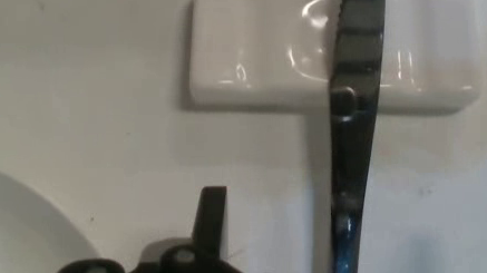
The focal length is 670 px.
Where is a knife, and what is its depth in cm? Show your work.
Pixel: (354, 52)
Opposite edges: (330, 96), (377, 100)
Span in the image = sqrt((377 - 330)^2 + (100 - 96)^2) = 47 px
Real span ≈ 1.6 cm
Distance = focal length * real span / span in the image = 670 * 1.6 / 47 = 22.8 cm
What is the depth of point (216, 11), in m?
0.229
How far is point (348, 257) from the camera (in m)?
0.222
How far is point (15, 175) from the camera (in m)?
0.230
